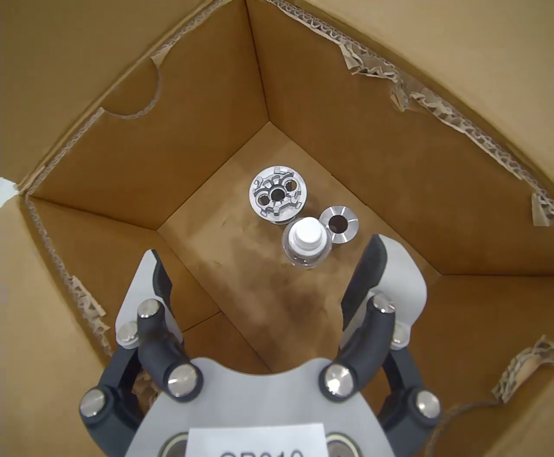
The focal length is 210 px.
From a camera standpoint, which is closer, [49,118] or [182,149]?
[49,118]

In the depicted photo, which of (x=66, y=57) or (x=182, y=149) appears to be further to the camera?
(x=182, y=149)

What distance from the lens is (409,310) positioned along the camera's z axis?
79 mm

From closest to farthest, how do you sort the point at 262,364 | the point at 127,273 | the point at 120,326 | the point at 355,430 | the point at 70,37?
1. the point at 355,430
2. the point at 120,326
3. the point at 70,37
4. the point at 127,273
5. the point at 262,364

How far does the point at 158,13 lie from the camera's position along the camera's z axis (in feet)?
0.432

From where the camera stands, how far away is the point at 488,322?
0.137 meters

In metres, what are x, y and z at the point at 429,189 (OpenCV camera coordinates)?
(0.122, -0.031, 0.160)

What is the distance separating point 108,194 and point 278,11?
21.5 centimetres

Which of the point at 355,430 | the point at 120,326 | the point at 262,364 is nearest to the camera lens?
the point at 355,430

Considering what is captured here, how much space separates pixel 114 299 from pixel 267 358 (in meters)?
0.181

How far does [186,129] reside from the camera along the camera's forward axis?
0.210m

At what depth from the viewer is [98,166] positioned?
17.3cm

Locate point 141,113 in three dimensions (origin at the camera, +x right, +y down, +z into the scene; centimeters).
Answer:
(-11.1, -9.7, 16.9)

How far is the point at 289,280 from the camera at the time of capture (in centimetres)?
25.9

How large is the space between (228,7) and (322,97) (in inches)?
4.01

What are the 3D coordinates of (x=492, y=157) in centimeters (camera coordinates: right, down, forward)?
(12.0, -4.0, 10.5)

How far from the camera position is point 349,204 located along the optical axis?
0.874 feet

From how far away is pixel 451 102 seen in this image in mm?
109

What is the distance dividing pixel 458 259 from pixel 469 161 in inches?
4.57

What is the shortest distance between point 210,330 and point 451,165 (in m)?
0.251

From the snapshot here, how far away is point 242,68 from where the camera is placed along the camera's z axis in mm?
200

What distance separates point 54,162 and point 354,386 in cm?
22.8

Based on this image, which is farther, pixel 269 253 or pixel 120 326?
pixel 269 253
